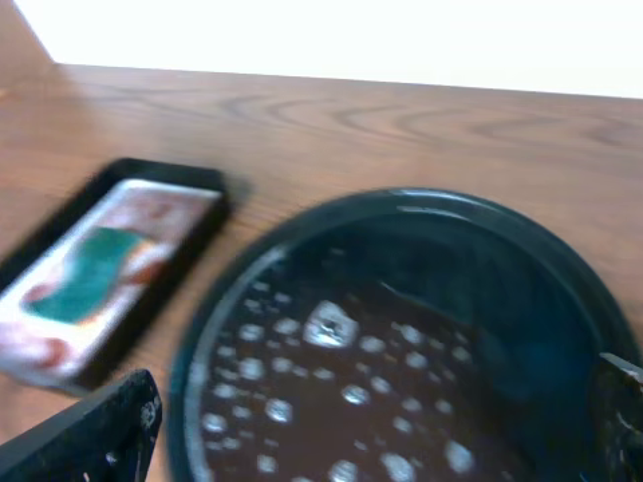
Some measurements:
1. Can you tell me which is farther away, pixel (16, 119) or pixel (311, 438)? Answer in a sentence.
The farther one is pixel (16, 119).
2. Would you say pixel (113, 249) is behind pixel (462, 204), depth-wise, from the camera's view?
Yes
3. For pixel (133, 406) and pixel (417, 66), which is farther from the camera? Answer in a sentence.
It's pixel (417, 66).
